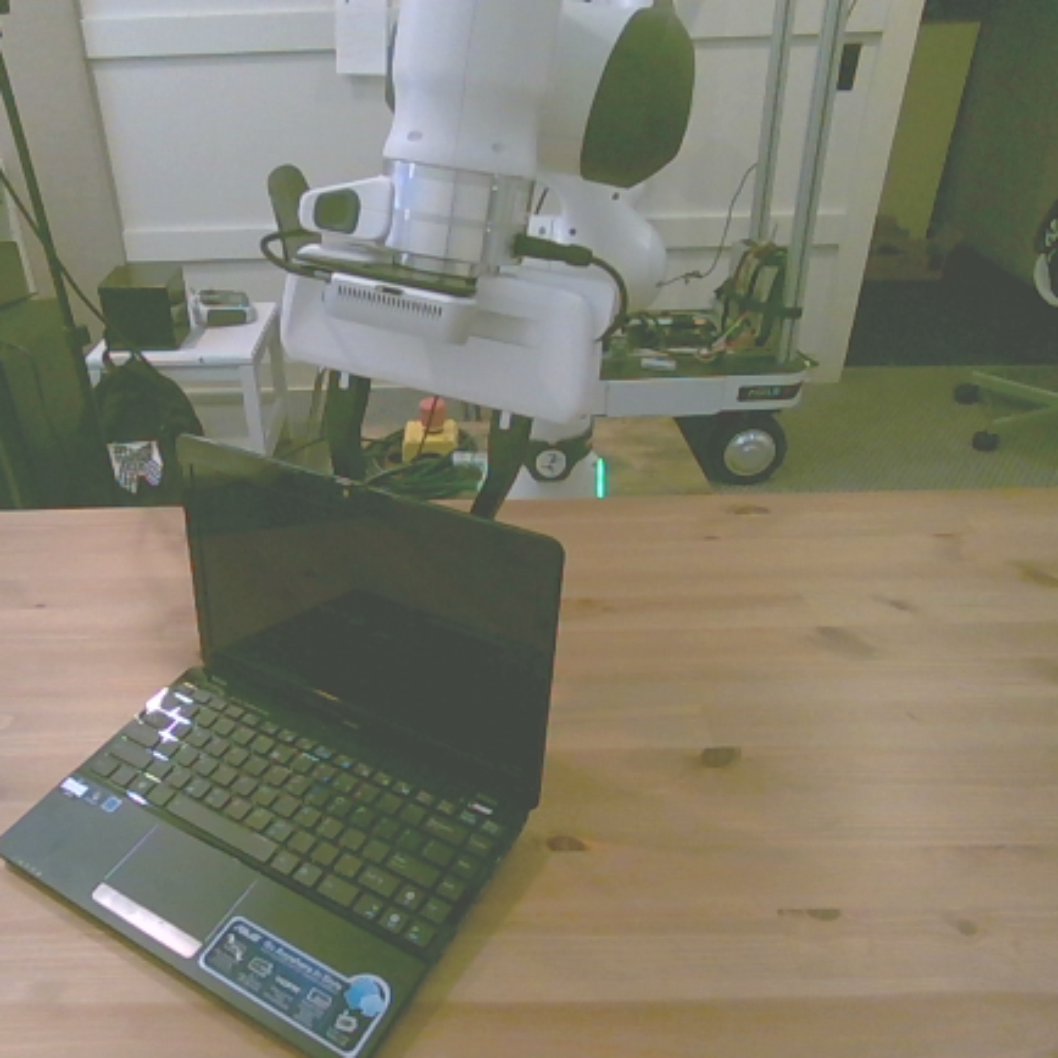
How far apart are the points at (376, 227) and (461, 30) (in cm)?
10.5
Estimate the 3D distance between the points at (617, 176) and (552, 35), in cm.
11.2
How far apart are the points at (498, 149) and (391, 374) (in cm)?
13.9
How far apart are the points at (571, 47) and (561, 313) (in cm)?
16.1
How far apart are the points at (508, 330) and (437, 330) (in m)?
0.04
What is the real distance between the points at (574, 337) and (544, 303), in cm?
2.5
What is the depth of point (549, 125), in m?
0.56
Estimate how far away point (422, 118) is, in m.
0.49
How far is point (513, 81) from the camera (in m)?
0.48
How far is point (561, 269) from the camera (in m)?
0.52
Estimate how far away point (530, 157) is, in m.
0.51
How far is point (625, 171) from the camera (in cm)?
57.2
